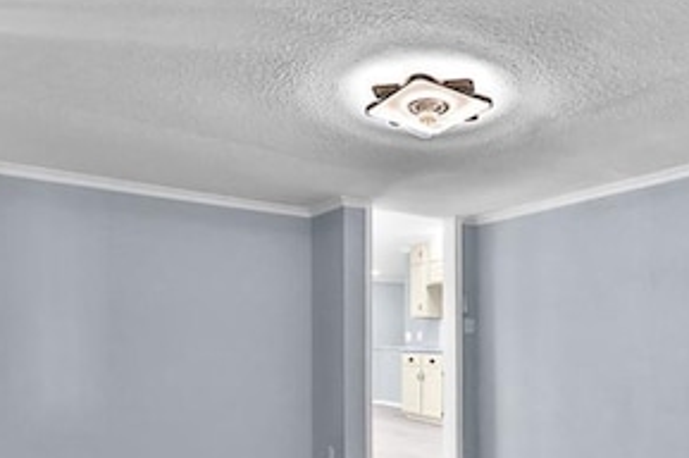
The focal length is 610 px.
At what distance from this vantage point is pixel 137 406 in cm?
415

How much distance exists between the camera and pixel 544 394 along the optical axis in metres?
4.37

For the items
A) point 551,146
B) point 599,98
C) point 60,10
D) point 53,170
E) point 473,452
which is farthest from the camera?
point 473,452

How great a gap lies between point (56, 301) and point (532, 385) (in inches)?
131

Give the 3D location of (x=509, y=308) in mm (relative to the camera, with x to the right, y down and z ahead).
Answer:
(1349, 652, 4789)

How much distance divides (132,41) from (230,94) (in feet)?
1.64

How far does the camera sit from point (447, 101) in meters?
2.51

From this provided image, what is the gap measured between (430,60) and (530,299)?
8.95ft

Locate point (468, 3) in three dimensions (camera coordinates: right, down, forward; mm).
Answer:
(402, -683, 1995)

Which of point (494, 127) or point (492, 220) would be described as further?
point (492, 220)

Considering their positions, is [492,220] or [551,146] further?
[492,220]

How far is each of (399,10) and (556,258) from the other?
2865mm

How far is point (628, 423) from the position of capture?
368 centimetres

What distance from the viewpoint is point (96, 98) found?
296cm

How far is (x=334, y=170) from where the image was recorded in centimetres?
389

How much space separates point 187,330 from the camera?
173 inches

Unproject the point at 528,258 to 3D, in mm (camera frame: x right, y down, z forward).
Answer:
(1452, 241, 4656)

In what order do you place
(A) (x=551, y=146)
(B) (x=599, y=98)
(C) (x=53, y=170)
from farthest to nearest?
(C) (x=53, y=170)
(A) (x=551, y=146)
(B) (x=599, y=98)

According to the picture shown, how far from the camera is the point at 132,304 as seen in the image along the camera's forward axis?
4246 millimetres

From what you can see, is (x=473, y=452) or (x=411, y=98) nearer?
(x=411, y=98)

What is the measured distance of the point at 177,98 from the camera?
292cm

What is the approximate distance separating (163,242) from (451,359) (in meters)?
2.45

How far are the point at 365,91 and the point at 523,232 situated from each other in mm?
2512
